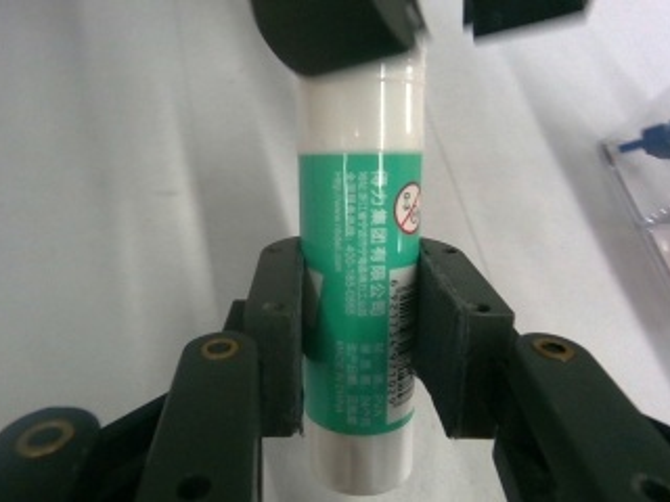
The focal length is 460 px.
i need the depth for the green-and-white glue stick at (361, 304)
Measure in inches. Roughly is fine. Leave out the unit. 3
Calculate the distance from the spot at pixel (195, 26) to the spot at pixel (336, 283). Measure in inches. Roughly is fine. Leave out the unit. 5
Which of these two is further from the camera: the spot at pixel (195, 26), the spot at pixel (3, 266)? spot at pixel (195, 26)
